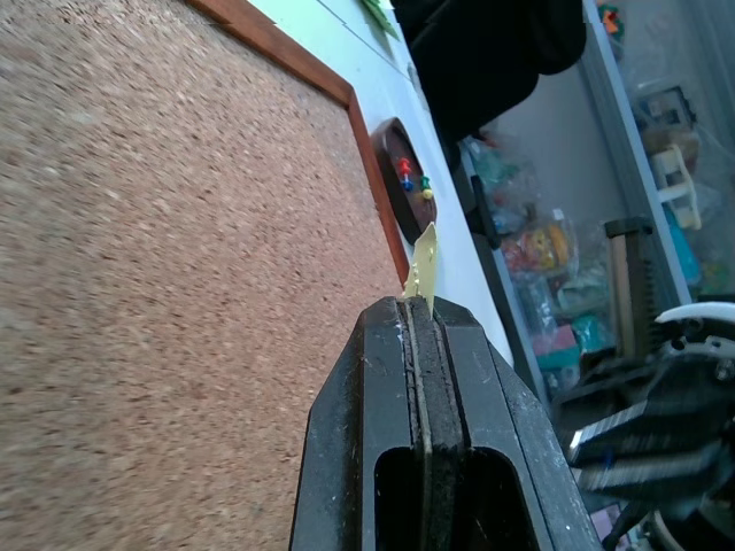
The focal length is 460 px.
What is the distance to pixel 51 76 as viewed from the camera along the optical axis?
0.098 meters

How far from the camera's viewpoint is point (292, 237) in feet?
0.559

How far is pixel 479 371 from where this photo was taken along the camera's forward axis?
0.223ft

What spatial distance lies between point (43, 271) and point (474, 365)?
0.260ft

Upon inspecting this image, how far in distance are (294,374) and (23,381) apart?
0.261 ft

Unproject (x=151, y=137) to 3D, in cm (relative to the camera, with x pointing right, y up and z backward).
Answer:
(-5.7, 3.7, -11.9)

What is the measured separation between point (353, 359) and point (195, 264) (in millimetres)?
65

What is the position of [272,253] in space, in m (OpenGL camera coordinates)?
(-0.032, 0.008, -0.154)

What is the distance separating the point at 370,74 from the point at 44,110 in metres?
0.321

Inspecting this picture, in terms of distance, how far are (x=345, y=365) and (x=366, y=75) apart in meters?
0.338

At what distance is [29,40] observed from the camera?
0.313ft

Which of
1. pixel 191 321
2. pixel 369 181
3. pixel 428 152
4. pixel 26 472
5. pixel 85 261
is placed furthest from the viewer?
pixel 428 152

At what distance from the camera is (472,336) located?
2.92 inches

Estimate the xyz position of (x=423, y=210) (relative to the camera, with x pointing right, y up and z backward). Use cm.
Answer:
(4.1, 5.0, -33.7)

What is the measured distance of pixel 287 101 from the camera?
204 millimetres

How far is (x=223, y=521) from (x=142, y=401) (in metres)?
0.035

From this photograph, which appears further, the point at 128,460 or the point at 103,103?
the point at 103,103

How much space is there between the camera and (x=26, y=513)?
70mm

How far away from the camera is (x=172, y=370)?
0.338ft

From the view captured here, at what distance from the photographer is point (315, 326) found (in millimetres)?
166

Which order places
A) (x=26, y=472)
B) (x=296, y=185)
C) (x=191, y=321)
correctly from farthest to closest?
(x=296, y=185) > (x=191, y=321) > (x=26, y=472)

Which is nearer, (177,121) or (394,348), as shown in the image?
(394,348)
